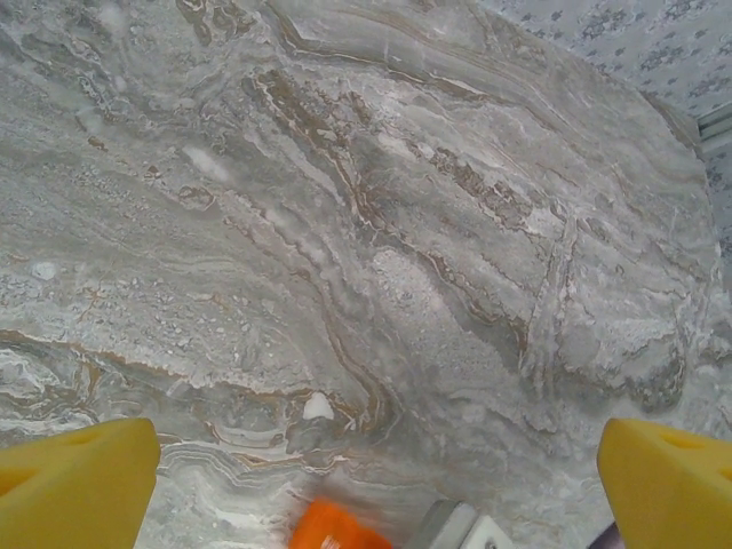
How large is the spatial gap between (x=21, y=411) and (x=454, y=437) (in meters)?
0.277

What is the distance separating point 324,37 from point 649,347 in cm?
45.6

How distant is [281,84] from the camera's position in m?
0.341

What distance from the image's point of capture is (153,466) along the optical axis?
9.4 cm

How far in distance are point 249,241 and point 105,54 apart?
14.9 centimetres

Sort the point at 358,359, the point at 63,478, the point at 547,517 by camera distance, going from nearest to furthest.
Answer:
the point at 63,478 < the point at 358,359 < the point at 547,517

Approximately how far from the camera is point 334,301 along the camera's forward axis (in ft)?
1.061

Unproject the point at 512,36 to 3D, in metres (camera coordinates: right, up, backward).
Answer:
(0.156, 0.265, -0.492)

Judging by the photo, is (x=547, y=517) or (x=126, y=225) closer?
(x=126, y=225)

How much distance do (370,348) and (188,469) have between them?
14.0 centimetres

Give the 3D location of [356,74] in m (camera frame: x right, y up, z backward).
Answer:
(-0.013, 0.169, -0.377)

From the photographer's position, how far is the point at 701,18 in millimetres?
519

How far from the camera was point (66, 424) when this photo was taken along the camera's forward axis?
0.235 meters

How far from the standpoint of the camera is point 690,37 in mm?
543

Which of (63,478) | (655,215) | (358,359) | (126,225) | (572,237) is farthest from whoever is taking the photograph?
(655,215)

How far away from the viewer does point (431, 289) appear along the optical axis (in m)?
0.366

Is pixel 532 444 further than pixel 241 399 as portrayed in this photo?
Yes

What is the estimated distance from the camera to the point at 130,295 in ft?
0.860

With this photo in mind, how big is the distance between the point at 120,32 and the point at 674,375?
611 millimetres

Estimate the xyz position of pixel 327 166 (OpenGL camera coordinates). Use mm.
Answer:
(-34, 83, -345)

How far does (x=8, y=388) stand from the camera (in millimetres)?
227

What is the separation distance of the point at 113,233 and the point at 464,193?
28.1cm

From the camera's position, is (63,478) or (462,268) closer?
(63,478)
